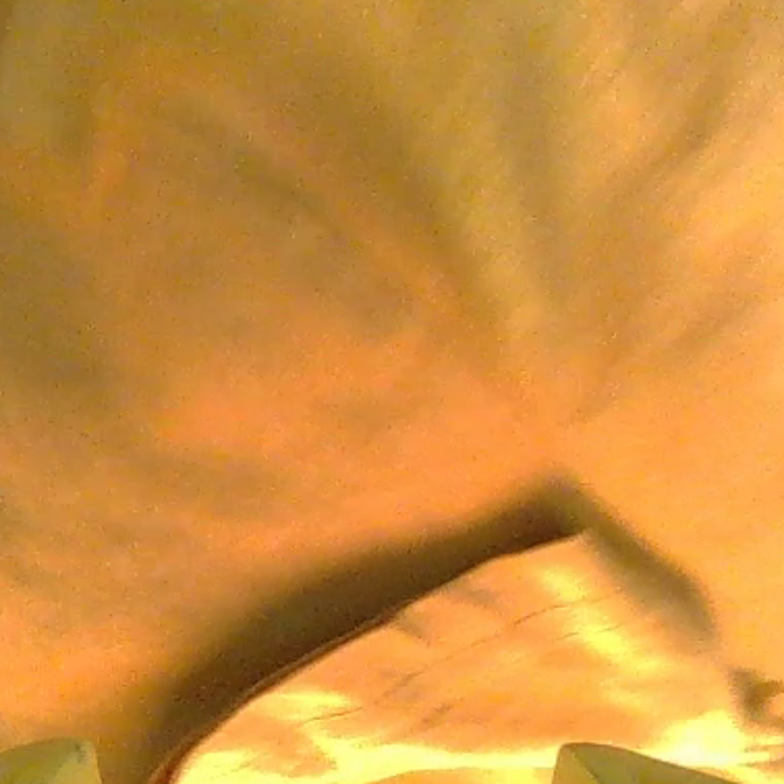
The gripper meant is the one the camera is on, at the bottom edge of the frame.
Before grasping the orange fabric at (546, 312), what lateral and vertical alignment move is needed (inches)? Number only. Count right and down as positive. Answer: (1.7, -1.2)
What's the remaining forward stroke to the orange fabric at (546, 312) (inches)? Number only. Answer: 3.5
